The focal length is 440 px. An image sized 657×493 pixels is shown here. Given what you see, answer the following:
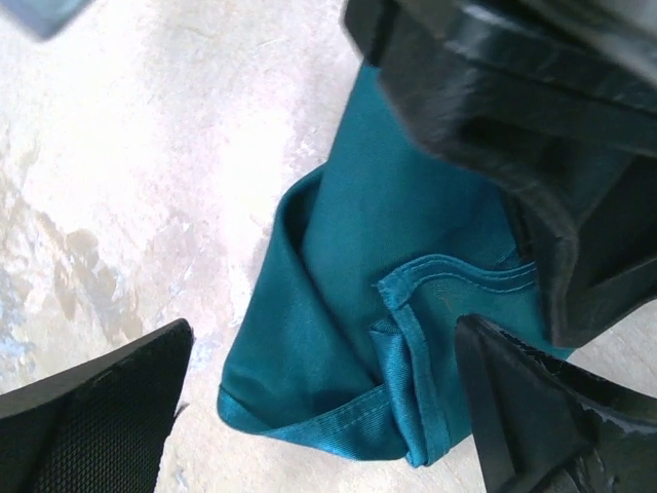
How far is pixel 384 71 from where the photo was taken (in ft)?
0.211

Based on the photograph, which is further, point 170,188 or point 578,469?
point 170,188

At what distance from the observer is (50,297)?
0.726 feet

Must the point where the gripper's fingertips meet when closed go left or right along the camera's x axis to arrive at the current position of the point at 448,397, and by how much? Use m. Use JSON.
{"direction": "right", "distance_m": 0.041}

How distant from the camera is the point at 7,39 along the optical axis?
194mm

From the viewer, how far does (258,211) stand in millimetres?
176

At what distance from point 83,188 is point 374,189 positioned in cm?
13.6

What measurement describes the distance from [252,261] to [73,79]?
107mm

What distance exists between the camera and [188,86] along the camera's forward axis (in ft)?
0.568

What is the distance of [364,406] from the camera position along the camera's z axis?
0.487 feet

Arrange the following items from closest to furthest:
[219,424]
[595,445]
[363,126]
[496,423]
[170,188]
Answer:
1. [595,445]
2. [496,423]
3. [363,126]
4. [170,188]
5. [219,424]

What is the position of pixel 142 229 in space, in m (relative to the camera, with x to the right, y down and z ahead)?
(-0.081, -0.007, 0.195)

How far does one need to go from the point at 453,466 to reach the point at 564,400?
11.2cm

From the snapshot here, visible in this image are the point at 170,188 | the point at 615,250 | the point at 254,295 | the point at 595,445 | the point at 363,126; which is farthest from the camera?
the point at 170,188

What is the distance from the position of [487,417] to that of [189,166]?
14.2 cm

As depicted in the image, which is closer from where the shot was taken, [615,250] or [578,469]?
[578,469]

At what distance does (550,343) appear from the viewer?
13.3cm

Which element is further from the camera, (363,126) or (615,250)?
(363,126)

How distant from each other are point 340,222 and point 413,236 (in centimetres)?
2.4

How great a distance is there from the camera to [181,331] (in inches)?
5.54

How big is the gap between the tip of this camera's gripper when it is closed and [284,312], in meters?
0.018

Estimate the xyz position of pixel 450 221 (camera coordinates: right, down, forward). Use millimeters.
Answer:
(39, -8, 140)

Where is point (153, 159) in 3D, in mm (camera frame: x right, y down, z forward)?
(-72, -36, 185)

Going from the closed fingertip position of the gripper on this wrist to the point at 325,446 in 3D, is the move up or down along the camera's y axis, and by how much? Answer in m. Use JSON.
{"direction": "down", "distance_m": 0.042}

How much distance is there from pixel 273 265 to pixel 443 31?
0.385 ft

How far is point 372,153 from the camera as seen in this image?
14.0cm

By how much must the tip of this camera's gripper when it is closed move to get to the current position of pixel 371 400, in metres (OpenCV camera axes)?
(0.014, 0.026, 0.000)
